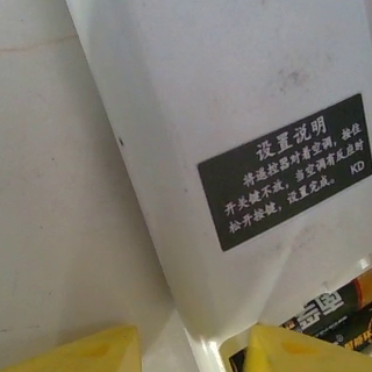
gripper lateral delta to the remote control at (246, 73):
Right: 0.3in.
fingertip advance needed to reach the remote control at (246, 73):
0.3in.
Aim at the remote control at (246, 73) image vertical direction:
Up.
